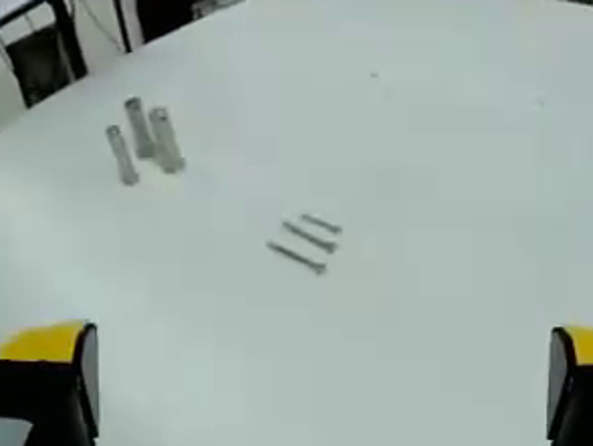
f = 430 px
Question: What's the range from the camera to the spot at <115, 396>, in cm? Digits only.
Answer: 24.7

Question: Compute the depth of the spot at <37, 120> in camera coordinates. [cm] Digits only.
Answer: 56.7

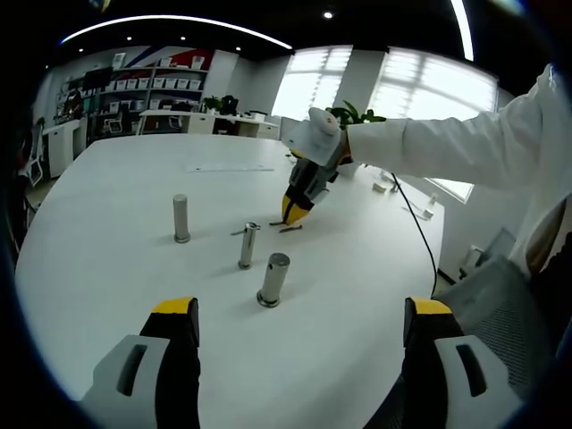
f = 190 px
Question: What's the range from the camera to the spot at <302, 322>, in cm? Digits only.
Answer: 18.7

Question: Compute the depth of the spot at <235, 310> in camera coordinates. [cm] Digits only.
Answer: 17.4

